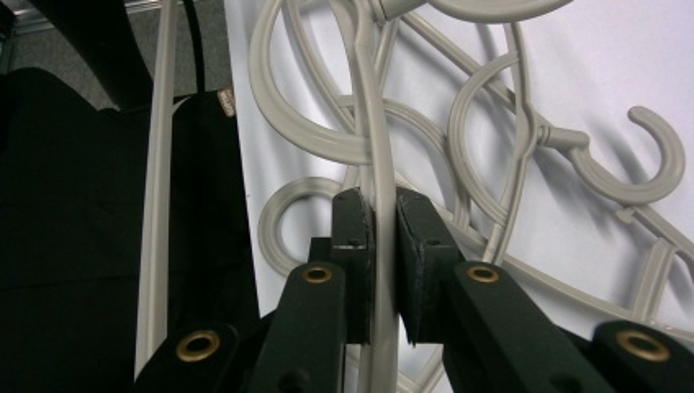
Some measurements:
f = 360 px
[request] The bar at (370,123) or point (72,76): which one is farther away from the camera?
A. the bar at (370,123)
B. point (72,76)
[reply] B
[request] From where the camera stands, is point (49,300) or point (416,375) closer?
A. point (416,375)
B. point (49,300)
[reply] A
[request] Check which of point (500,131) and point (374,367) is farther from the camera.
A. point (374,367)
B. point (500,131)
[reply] B
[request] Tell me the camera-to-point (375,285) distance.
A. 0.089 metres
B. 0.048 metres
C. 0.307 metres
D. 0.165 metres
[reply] A
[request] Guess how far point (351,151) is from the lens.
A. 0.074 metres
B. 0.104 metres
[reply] B
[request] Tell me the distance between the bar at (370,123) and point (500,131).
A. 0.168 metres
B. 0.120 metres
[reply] A
